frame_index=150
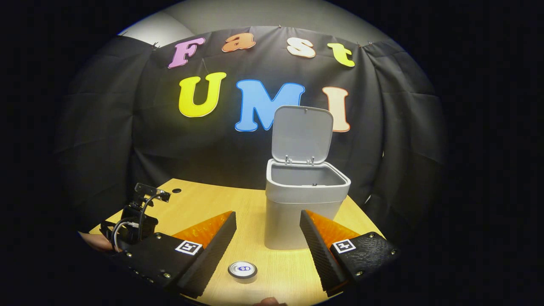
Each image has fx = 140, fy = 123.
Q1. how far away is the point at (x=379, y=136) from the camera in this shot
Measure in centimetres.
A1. 67.1

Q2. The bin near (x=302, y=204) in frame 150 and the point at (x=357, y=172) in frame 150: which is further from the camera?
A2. point at (x=357, y=172) in frame 150

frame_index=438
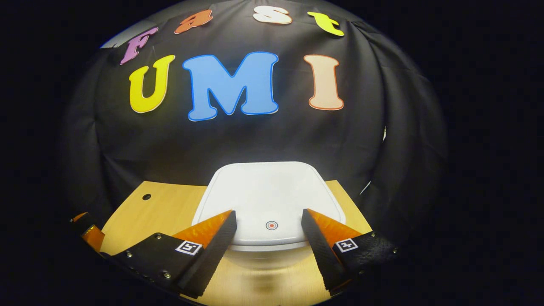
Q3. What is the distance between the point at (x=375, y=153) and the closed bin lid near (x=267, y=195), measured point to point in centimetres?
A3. 71.2

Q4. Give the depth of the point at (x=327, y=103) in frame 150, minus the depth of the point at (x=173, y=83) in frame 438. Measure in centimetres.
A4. 29.1

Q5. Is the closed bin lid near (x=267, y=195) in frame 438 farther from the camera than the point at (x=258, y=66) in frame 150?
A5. no

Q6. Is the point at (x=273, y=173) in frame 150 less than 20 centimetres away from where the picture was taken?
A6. no

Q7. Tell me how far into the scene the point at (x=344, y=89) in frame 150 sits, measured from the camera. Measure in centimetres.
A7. 62.8

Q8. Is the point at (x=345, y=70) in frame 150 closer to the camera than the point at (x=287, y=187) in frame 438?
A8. no

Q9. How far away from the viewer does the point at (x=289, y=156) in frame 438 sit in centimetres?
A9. 58.2

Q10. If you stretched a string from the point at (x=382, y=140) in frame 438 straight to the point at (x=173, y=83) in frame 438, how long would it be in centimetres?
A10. 105.3

